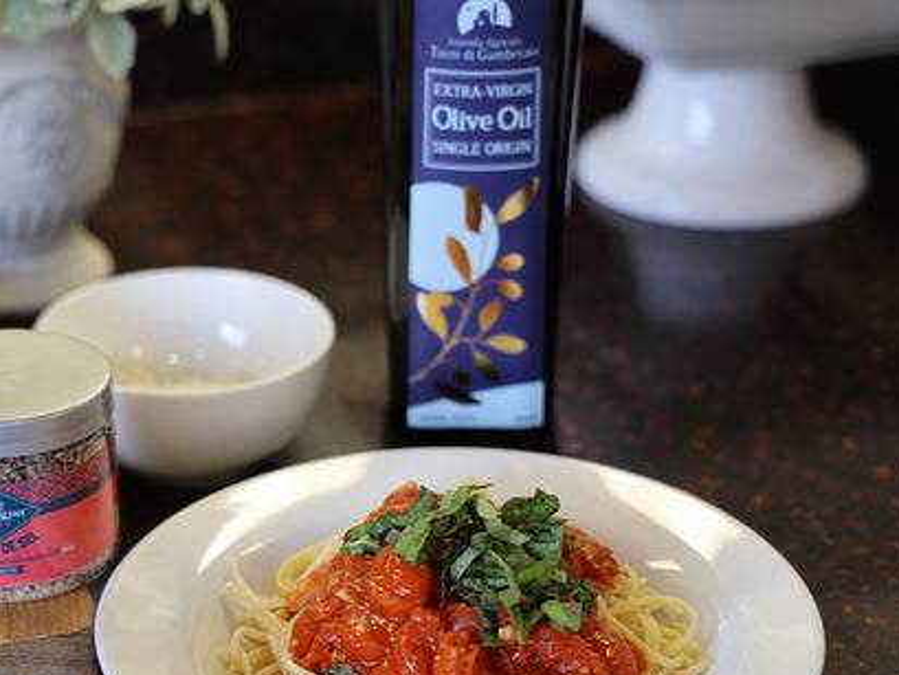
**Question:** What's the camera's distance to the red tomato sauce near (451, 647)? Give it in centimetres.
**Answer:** The red tomato sauce near (451, 647) sits about 73.7 cm away.

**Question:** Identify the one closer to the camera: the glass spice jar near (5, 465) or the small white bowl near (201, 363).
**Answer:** The glass spice jar, by the look of it.

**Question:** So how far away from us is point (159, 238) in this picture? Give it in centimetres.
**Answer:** Point (159, 238) sits about 119.7 cm away.

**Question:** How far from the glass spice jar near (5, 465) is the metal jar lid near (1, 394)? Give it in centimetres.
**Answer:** It's about 2.6 cm.

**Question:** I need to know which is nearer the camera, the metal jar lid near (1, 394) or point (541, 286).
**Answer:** The metal jar lid near (1, 394) is nearer.

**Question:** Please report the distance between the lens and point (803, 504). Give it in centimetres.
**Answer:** Its depth is about 92.2 cm.

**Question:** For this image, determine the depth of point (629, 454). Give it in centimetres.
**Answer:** Close to 96.6 cm.

